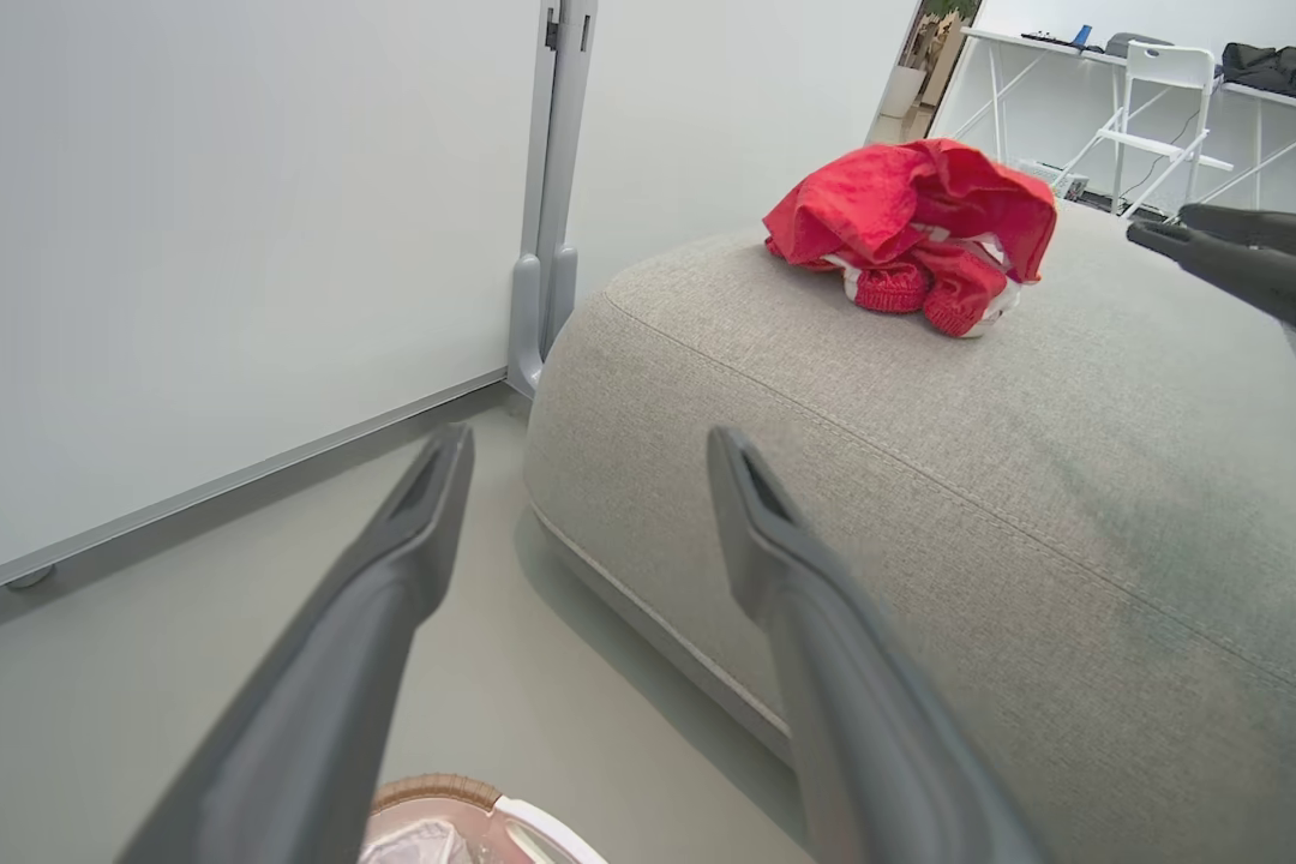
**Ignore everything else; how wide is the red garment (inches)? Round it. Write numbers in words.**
Four inches.

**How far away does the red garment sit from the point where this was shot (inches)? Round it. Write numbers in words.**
Fifteen inches.

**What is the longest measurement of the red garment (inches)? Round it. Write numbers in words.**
Six inches.

